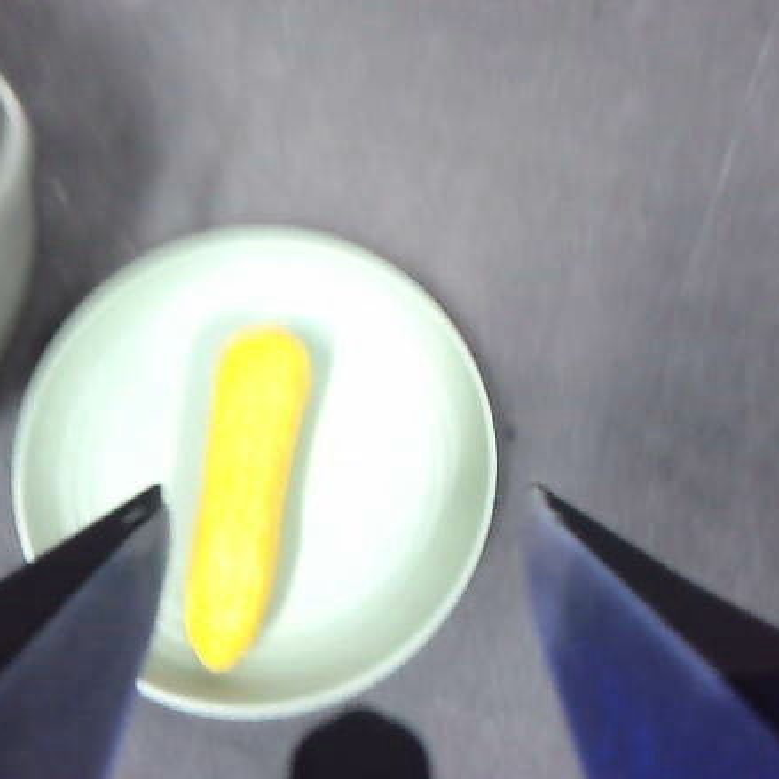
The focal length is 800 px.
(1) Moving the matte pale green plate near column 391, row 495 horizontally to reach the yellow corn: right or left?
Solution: Left.
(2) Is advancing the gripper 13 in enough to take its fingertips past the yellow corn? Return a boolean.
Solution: True
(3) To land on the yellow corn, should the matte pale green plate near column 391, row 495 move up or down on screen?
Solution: Up.
